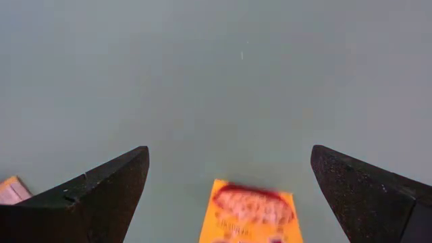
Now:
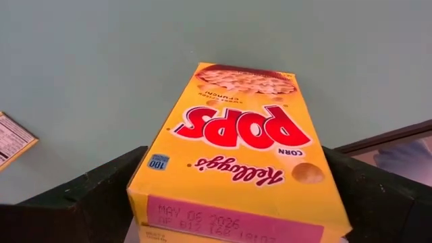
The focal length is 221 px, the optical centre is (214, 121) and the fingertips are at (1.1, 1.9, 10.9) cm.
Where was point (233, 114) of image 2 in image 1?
out of view
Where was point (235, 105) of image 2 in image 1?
[245, 238]
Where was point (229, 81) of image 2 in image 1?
[240, 206]
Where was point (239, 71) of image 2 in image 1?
[248, 192]
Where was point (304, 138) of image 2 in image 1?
out of view
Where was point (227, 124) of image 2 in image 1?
out of view
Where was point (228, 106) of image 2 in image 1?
[240, 239]
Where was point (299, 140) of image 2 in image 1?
out of view
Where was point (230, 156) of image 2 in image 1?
out of view
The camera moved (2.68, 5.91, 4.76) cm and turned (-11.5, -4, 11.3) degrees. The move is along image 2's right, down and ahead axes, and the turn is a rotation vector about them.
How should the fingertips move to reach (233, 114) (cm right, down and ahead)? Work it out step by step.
Same point in image 1: out of view, so can't triangulate
Depth by eye ~ 10.9 cm
Right of the camera = (x - centre x) * depth / focal length = (233 - 214) * 10.9 / 221 = 0.9 cm
Down from the camera = (y - centre y) * depth / focal length = (114 - 121) * 10.9 / 221 = -0.3 cm
Offset = (right, down, depth) - fingertips = (0.9, -0.3, 10.9) - (1.1, 1.9, 10.9) = (-0.2, -2.2, 0.0) cm
Between the fingers? no
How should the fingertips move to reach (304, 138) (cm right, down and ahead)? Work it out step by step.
Same point in image 1: out of view, so can't triangulate
Depth by eye ~ 9.7 cm
Right of the camera = (x - centre x) * depth / focal length = (304 - 214) * 9.7 / 221 = 4.0 cm
Down from the camera = (y - centre y) * depth / focal length = (138 - 121) * 9.7 / 221 = 0.7 cm
Offset = (right, down, depth) - fingertips = (4.0, 0.7, 9.7) - (1.1, 1.9, 10.9) = (2.9, -1.2, -1.2) cm
Between the fingers? maybe
